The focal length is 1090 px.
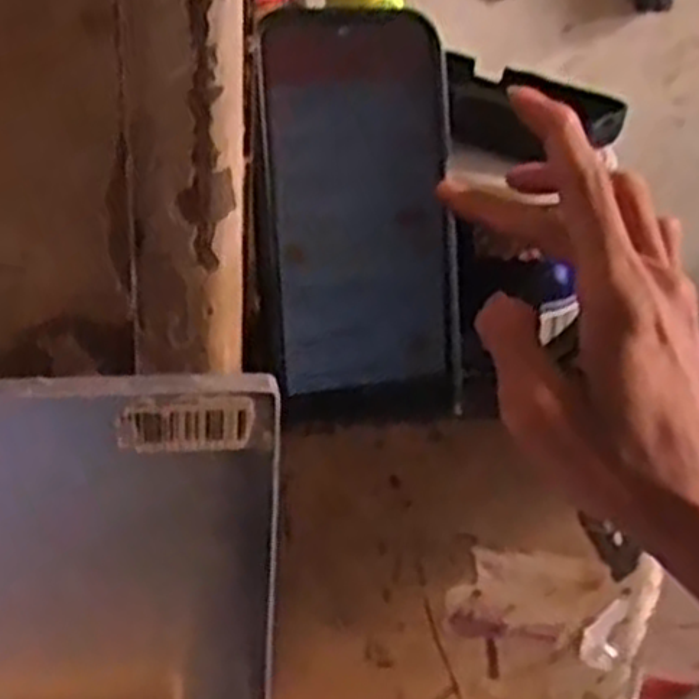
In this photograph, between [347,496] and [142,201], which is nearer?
[142,201]

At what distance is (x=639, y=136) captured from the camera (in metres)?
2.18

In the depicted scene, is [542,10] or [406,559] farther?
[542,10]

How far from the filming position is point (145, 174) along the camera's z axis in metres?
0.33

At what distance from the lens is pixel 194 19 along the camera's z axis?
0.31m

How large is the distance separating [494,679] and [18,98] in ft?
1.01

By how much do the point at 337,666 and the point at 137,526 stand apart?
10.1cm

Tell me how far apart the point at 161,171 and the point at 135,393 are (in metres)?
0.07

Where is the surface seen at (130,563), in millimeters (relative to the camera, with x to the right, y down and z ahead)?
(-86, 84, 426)

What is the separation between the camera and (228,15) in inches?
12.51

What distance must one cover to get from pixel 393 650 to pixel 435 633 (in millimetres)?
19

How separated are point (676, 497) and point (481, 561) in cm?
9.7

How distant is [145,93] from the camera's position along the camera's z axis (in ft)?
1.04

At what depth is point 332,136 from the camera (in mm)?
436

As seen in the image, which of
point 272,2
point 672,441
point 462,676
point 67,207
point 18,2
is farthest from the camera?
point 272,2

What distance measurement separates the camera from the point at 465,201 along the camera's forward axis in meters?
0.43

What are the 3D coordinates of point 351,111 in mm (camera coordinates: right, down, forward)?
(1, -95, 437)

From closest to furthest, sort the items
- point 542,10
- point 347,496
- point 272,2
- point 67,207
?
1. point 67,207
2. point 347,496
3. point 272,2
4. point 542,10

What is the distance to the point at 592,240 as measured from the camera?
371mm

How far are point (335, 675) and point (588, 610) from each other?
0.11 metres

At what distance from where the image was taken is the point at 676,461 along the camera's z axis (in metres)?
0.37

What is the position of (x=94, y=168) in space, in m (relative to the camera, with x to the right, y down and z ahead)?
(-0.077, -0.055, 0.324)

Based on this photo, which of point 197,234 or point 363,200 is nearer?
point 197,234
